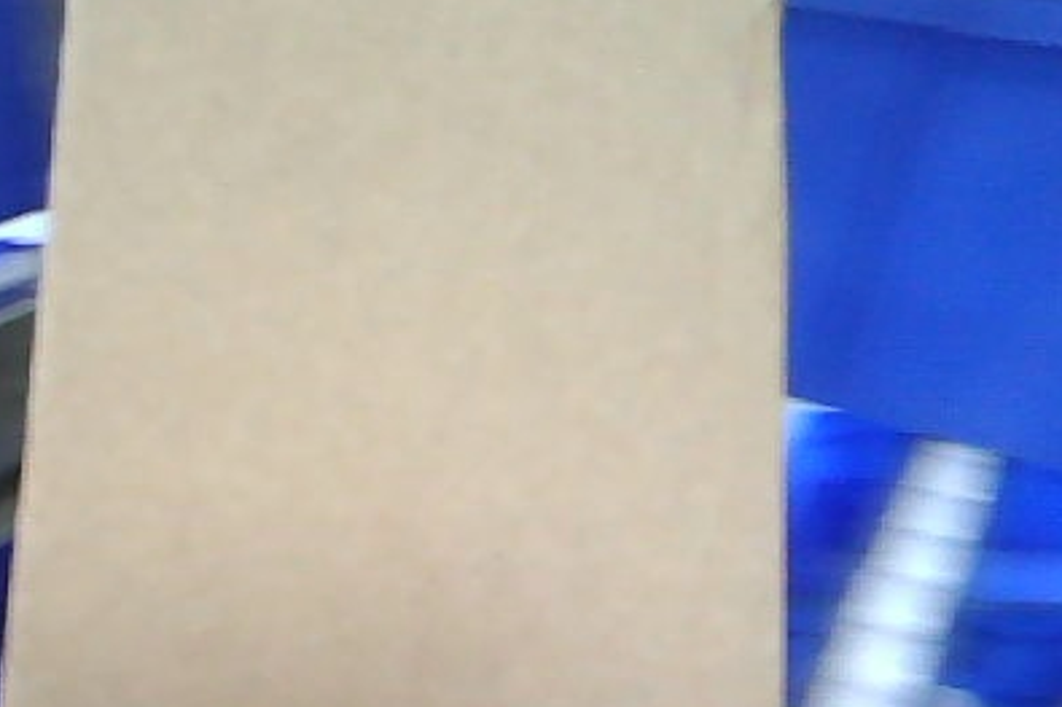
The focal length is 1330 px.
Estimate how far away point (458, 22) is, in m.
0.087
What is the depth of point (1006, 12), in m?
0.473
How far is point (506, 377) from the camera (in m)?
0.083
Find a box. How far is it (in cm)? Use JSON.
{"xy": [377, 565], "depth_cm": 8.3}
